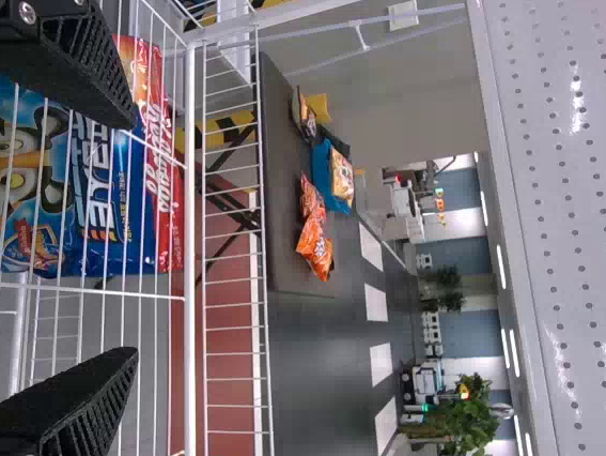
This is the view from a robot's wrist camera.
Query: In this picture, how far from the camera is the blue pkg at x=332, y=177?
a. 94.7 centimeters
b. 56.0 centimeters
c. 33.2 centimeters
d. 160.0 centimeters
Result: d
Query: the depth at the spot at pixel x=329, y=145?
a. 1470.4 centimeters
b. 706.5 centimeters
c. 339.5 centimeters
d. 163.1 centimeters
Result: d
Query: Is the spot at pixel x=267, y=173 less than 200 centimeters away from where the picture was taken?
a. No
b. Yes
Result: b
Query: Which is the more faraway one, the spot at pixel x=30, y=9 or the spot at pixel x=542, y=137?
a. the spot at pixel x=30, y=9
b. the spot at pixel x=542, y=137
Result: b
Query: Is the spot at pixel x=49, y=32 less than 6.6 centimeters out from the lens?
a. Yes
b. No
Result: b
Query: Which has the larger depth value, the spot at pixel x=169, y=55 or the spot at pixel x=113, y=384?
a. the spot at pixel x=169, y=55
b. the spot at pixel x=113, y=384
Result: a
